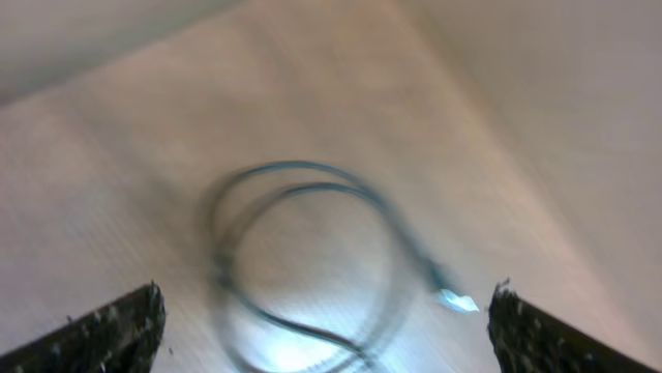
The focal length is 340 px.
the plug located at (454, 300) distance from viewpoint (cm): 27.9
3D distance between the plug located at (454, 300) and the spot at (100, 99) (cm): 30.9
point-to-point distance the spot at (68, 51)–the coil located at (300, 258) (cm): 21.9
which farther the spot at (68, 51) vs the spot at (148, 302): spot at (68, 51)
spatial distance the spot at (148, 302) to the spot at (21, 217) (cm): 18.7
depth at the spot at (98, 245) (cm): 21.4
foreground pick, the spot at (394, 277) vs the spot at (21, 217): spot at (21, 217)
